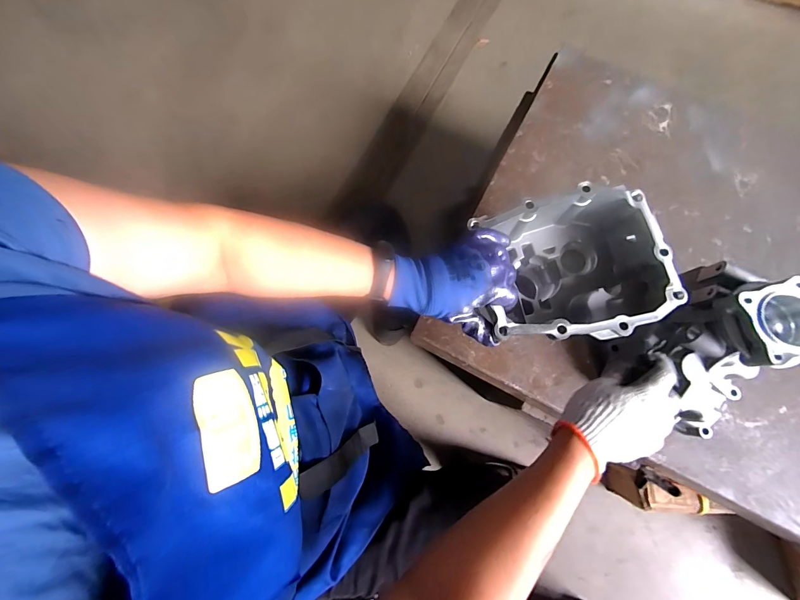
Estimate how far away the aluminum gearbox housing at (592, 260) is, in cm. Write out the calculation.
Opposite edges: (469, 227), (660, 227)
True span ≈ 26.7 cm
Span in the image = 660 - 469 = 191 px
Focal length ≈ 350 px
Depth = focal length × true span / span in the image = 350 × 26.7 / 191 = 48.9 cm
